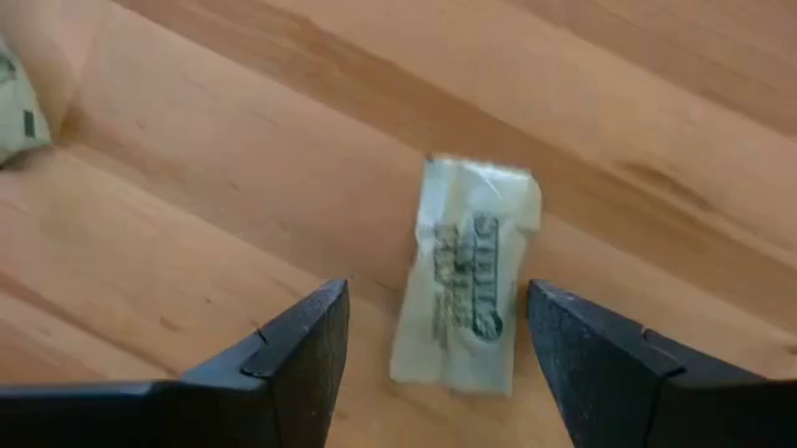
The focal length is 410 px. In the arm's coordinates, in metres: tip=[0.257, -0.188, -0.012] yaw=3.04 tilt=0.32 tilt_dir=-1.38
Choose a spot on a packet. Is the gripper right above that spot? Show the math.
Packet: at (480, 197)
Spot straight below the gripper: (445, 292)
Offset right in the picture ≈ 0.008 m
Offset up in the picture ≈ 0.026 m
Picture right, in the arm's axes = (cos(yaw), sin(yaw)) = (cos(3.04), sin(3.04)) = (-0.995, 0.101)
Picture up, in the arm's axes = (-sin(yaw), cos(yaw)) = (-0.101, -0.995)
Move = offset right × picture right + offset up × picture up = 0.008 × (-0.995, 0.101) + 0.026 × (-0.101, -0.995) = (-0.011, -0.025) m
Goal = tip + move = (0.257, -0.188) + (-0.011, -0.025) = (0.246, -0.213) m
Distance to move = √((-0.011)² + (-0.025)²) = 0.027 m
Lined up (within 0.02 m)? 0.027 ≥ 0.02, so no
